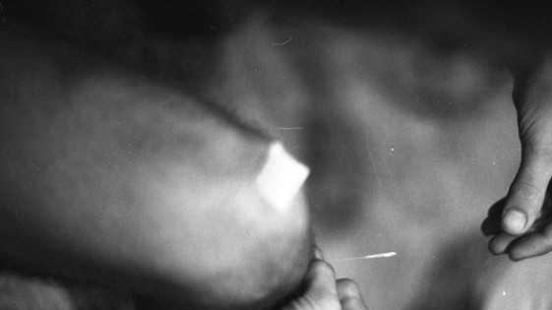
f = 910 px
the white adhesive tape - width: 3.7 centimeters
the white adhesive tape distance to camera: 70.5 centimeters
